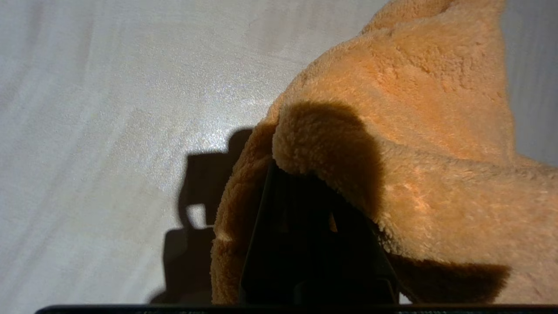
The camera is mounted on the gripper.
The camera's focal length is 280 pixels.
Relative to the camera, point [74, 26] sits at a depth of 15.8cm.
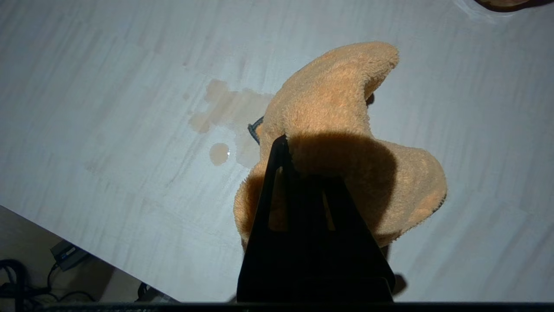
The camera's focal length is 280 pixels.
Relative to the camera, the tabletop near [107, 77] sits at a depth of 27.8cm.
